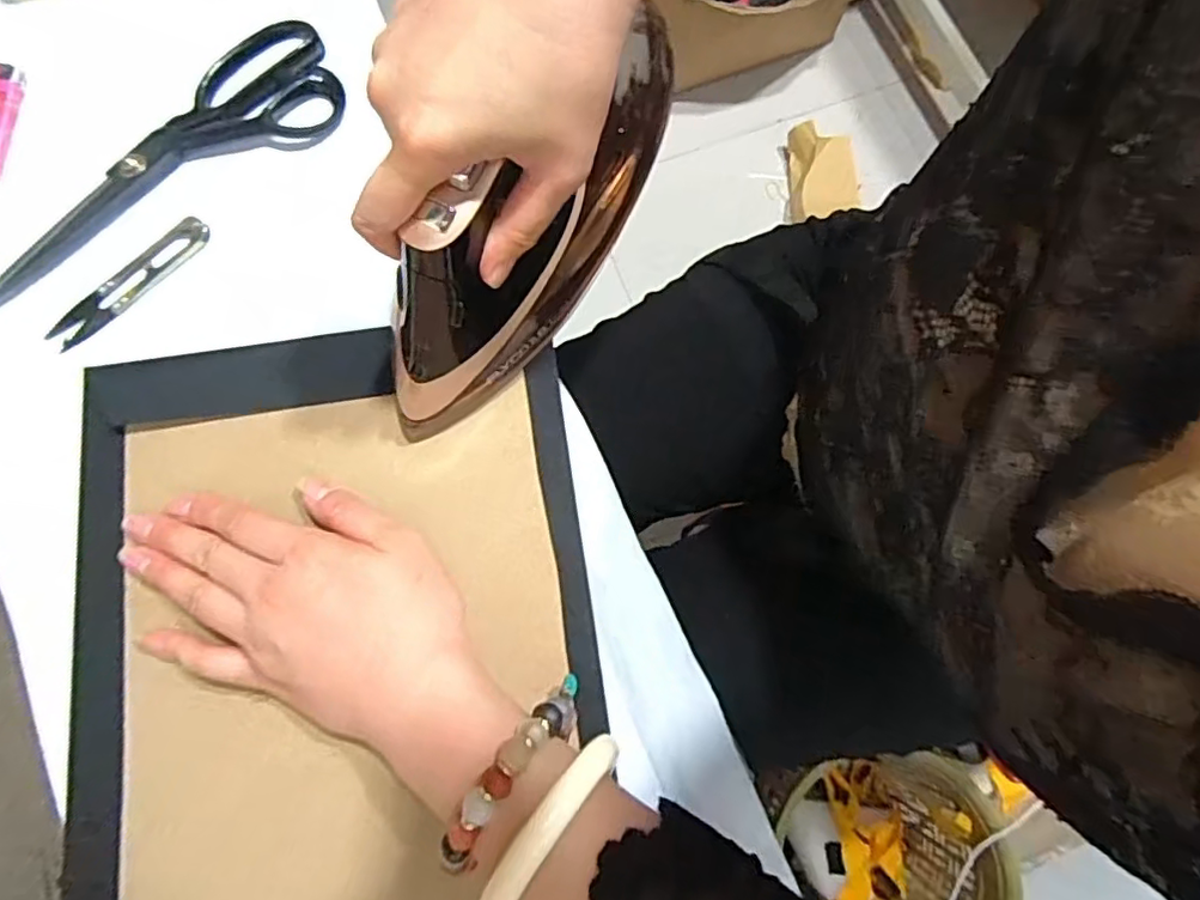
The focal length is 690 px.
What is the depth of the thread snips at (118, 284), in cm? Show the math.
Endpoints: (58, 341), (207, 224)
True span ≈ 10.7 cm
Span in the image = √((207 − 58)² + (341 − 224)²) = 189 px
Distance = focal length × true span ÷ span in the image = 690 × 10.7 ÷ 189 = 39.1 cm
